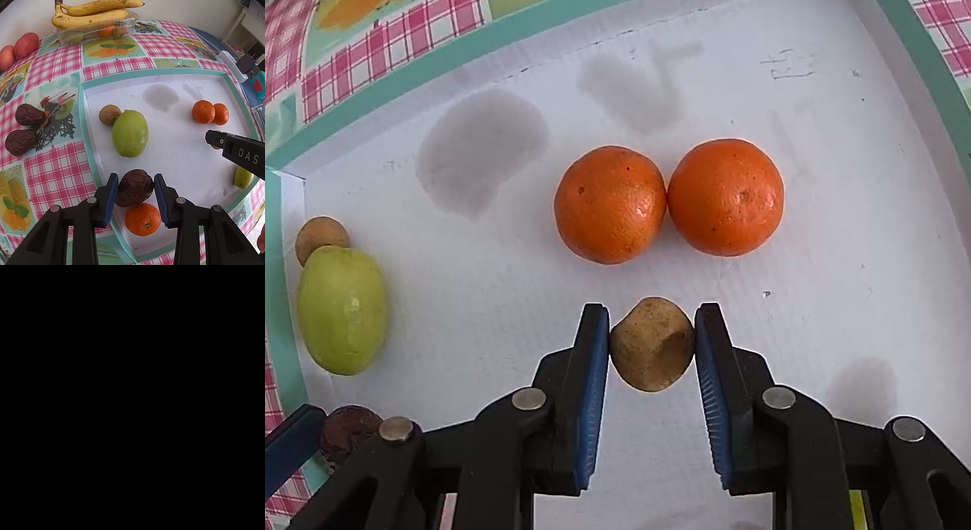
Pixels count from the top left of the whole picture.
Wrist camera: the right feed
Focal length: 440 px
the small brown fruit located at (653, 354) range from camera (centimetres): 11
